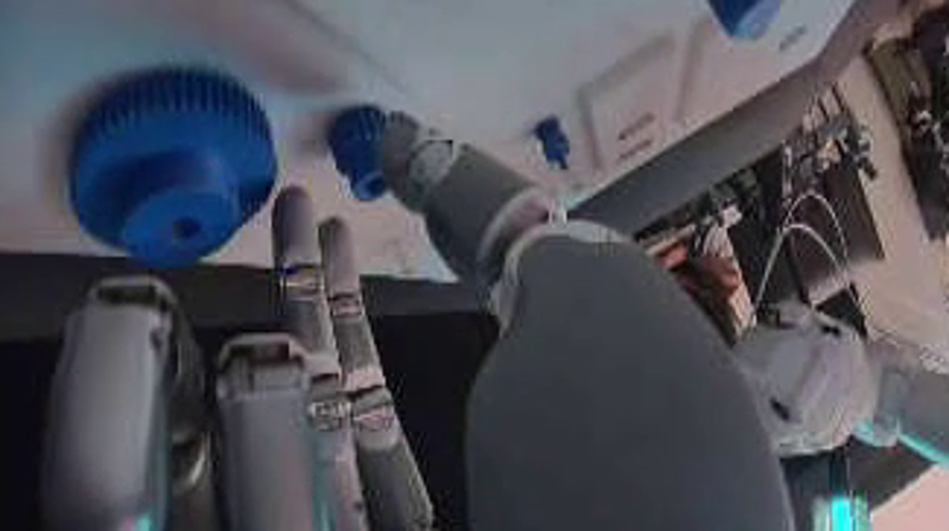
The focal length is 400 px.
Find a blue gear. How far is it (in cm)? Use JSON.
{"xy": [173, 159], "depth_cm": 8.0}
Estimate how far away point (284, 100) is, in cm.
10.2
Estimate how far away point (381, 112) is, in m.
0.122
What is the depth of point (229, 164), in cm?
9.5
